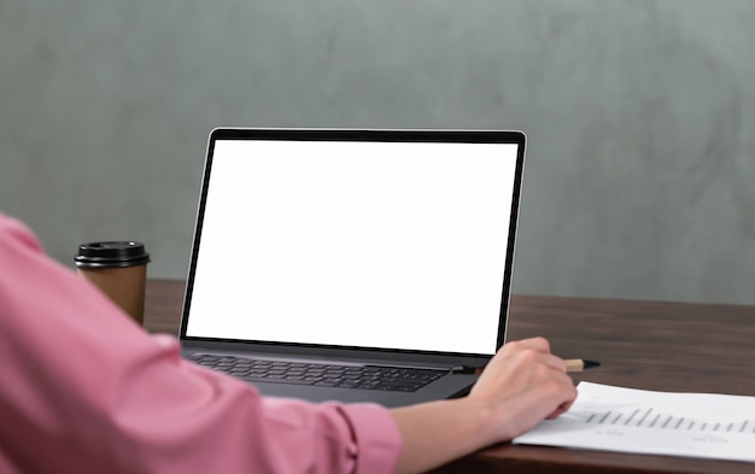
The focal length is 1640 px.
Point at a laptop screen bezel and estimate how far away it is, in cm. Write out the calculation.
Pixel: (357, 138)
Edges: (191, 256), (521, 183)
Size in pixels = √((521 - 191)² + (256 - 183)²) = 338 px
Real size ≈ 38.5 cm
Depth = focal length · real size / size in pixels = 1640 · 38.5 / 338 = 186.8 cm
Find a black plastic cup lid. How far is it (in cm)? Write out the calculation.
Pixel: (111, 255)
Edges: (74, 258), (148, 253)
Size in pixels = √((148 - 74)² + (258 - 253)²) = 74 px
Real size ≈ 8.6 cm
Depth = focal length · real size / size in pixels = 1640 · 8.6 / 74 = 190.6 cm
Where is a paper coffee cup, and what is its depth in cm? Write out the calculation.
Pixel: (117, 273)
Edges: (89, 244), (144, 312)
Size in pixels = √((144 - 89)² + (312 - 244)²) = 87 px
Real size ≈ 10.0 cm
Depth = focal length · real size / size in pixels = 1640 · 10.0 / 87 = 188.5 cm
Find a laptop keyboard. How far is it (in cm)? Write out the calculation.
Pixel: (320, 373)
Edges: (187, 356), (445, 373)
Size in pixels = √((445 - 187)² + (373 - 356)²) = 259 px
Real size ≈ 26.9 cm
Depth = focal length · real size / size in pixels = 1640 · 26.9 / 259 = 170.3 cm
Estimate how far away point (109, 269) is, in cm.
186.8
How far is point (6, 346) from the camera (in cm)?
117.1
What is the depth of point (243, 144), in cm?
193.0
